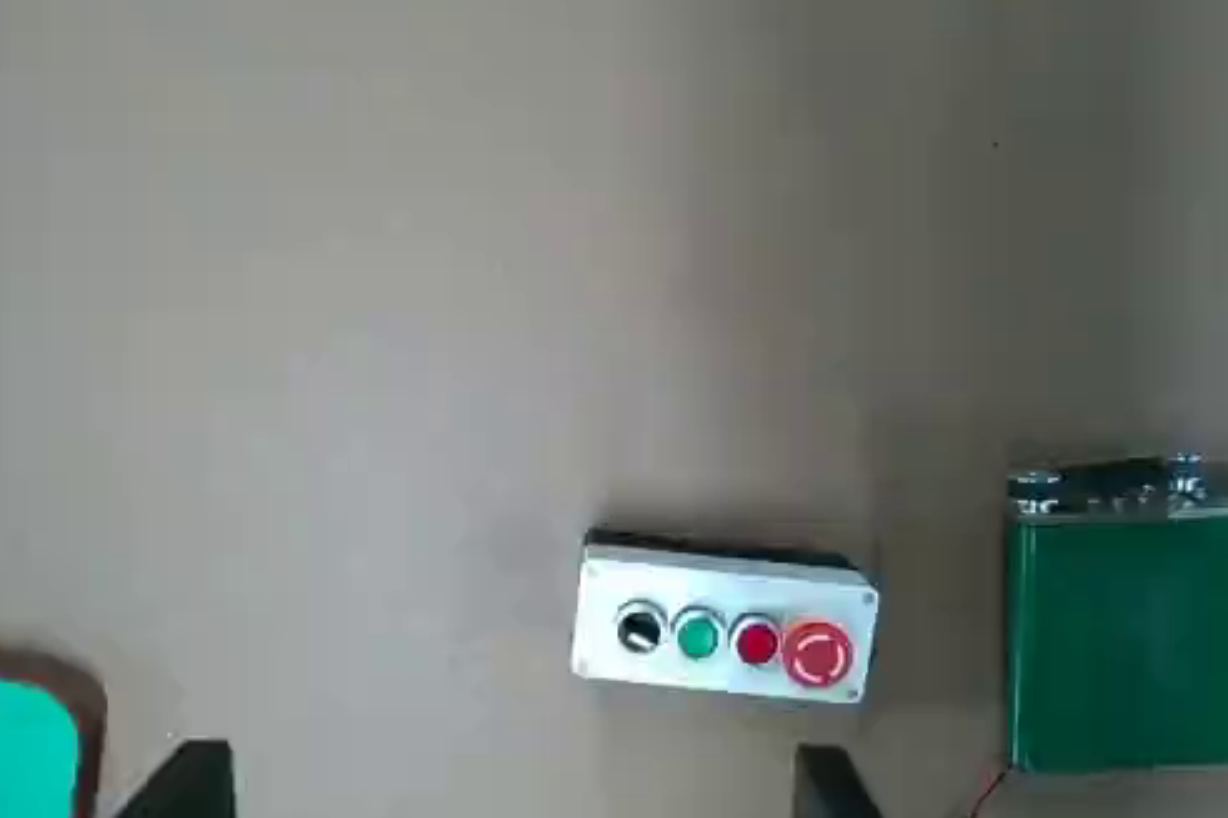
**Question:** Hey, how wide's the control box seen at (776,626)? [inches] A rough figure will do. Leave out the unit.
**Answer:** 3

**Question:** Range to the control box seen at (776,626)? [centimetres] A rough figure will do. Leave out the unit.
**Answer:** 55

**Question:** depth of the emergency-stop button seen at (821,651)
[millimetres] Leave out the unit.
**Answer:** 536

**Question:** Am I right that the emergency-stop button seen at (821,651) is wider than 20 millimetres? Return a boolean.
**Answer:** True

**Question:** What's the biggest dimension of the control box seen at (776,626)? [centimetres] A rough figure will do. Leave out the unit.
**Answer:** 17

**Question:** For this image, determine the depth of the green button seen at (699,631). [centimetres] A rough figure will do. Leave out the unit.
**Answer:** 55

